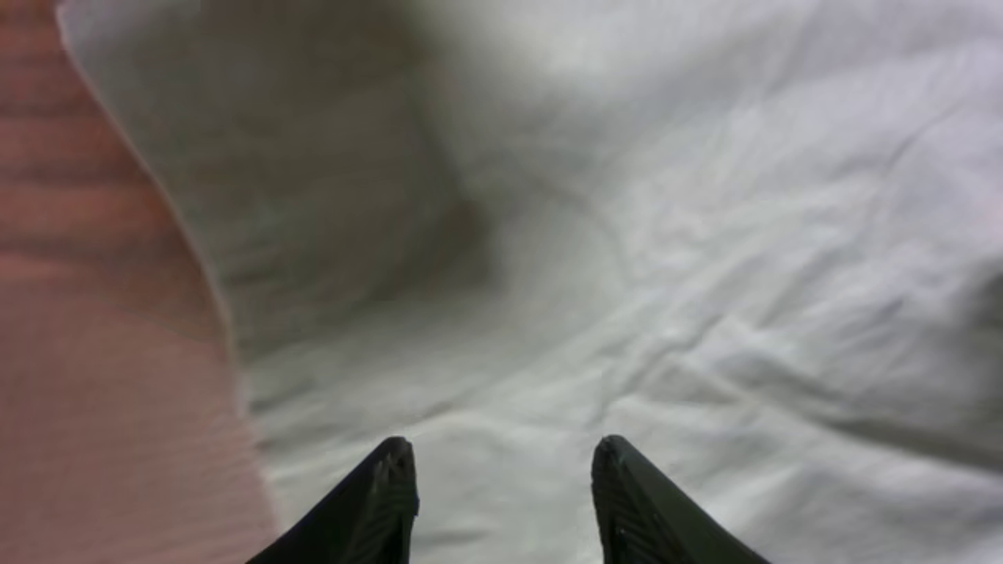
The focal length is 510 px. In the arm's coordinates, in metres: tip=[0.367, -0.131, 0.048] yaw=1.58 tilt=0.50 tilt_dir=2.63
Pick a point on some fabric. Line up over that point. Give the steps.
Fabric: pixel (575, 220)
Where the gripper would land: (450, 390)
Offset right in the picture: about 0.038 m
Offset up in the picture: about 0.052 m
Picture right, in the arm's axes = (cos(yaw), sin(yaw)) = (cos(1.58), sin(1.58)) = (-0.009, 1.000)
Picture up, in the arm's axes = (-sin(yaw), cos(yaw)) = (-1.000, -0.009)
Move = offset right * picture right + offset up * picture up = 0.038 * (-0.009, 1.000) + 0.052 * (-1.000, -0.009) = (-0.052, 0.038) m
New position = tip + move = (0.367, -0.131) + (-0.052, 0.038) = (0.315, -0.093) m
Distance to move = sqrt((-0.052)^2 + 0.038^2) = 0.064 m
Lined up to begin with (within 0.02 m)? 0.064 >= 0.02, so no
